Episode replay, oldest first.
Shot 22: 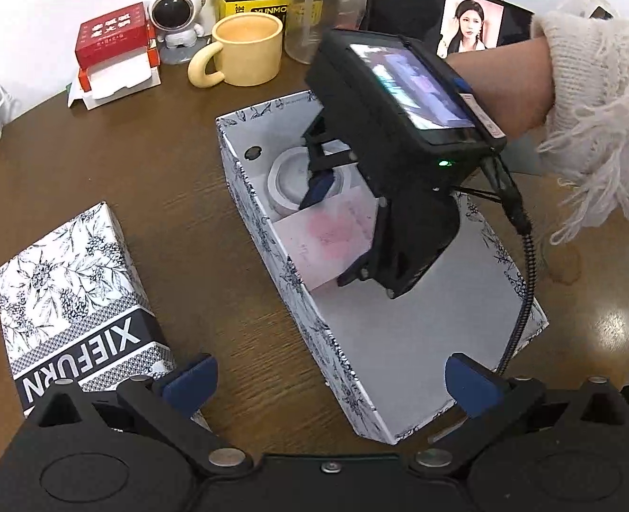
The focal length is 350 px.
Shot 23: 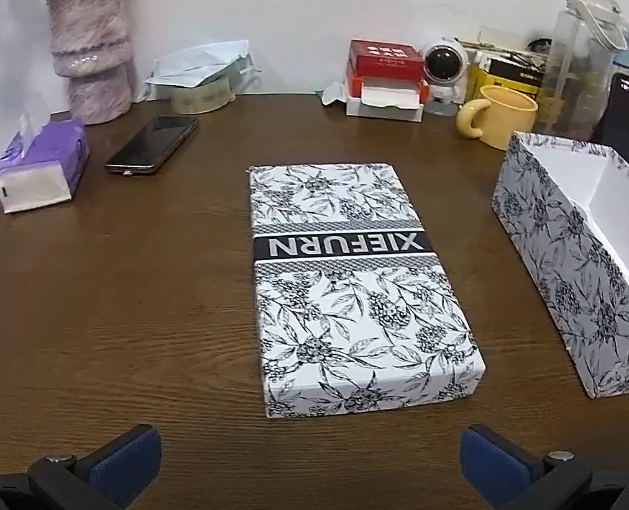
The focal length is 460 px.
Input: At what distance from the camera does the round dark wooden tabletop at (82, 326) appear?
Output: Roughly 36.5 centimeters.
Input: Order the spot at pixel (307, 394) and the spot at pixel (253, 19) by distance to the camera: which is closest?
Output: Going with the spot at pixel (307, 394).
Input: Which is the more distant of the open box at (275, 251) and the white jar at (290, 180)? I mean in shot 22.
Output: Probably the white jar.
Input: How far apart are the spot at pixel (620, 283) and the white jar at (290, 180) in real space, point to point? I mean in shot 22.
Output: About 49.0 centimeters.
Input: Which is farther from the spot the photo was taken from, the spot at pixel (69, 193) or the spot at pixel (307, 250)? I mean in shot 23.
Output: That's the spot at pixel (69, 193).
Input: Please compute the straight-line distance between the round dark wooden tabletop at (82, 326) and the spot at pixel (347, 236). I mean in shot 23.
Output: roughly 24.8 centimeters
